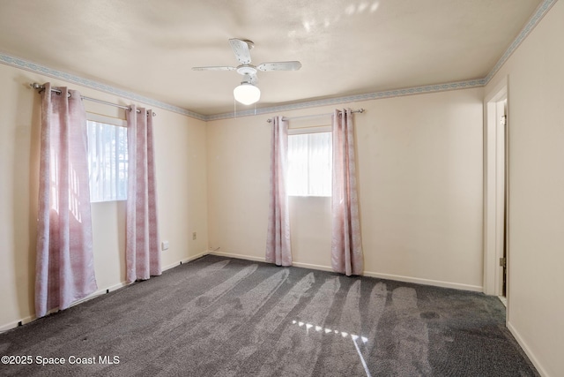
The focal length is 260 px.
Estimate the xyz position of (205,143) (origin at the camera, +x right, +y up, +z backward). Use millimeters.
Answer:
(-1327, 783, -4535)

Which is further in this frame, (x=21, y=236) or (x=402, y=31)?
(x=21, y=236)

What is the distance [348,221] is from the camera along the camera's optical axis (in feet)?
11.3

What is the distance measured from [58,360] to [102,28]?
7.96ft

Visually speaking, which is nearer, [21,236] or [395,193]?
[21,236]

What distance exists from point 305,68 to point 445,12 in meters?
1.22

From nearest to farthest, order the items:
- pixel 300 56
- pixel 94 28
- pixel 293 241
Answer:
pixel 94 28 < pixel 300 56 < pixel 293 241

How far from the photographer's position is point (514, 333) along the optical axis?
6.88 feet

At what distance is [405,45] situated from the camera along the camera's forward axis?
215cm

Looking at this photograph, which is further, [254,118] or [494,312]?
[254,118]

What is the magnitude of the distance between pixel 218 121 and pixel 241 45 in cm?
274

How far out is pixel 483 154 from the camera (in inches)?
114

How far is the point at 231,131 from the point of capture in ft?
14.2

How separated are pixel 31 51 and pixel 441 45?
3.45 metres

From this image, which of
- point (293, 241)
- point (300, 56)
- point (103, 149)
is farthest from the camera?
point (293, 241)

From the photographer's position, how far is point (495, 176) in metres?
2.77

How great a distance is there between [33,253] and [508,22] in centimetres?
435

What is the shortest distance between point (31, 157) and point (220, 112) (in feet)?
8.25

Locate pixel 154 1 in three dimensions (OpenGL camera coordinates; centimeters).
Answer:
(-77, 113, -158)

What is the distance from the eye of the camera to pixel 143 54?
2.25 meters

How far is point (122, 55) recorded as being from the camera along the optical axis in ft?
7.44

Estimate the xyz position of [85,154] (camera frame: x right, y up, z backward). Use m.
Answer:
(-2.06, 0.35, -2.72)

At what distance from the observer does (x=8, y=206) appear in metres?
2.30
